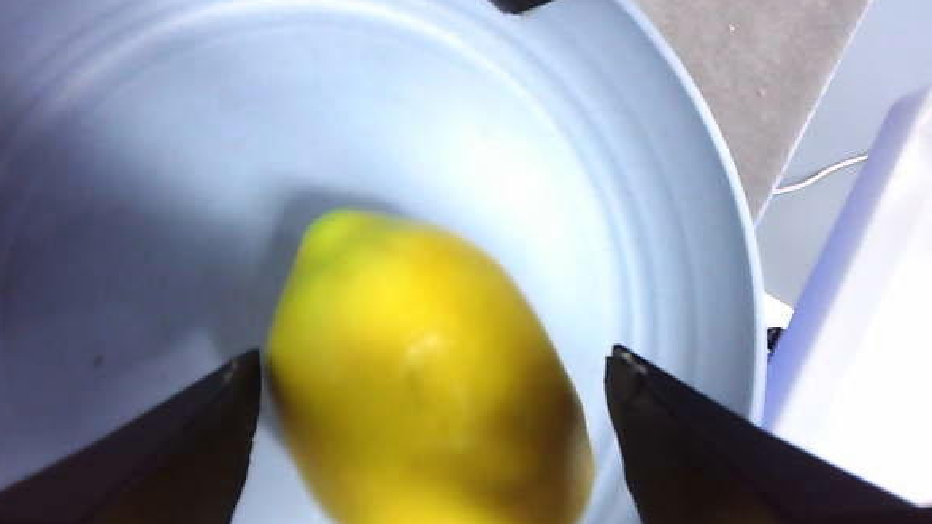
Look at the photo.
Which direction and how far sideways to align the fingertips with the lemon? 0.2 cm to the left
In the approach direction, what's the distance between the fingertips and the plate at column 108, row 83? 8.1 cm
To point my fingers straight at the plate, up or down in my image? up
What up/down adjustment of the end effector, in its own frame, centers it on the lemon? 0.4 cm down
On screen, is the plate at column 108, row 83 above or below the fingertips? above
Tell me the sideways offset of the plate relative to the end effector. 8.8 cm to the left
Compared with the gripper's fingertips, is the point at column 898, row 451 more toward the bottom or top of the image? bottom
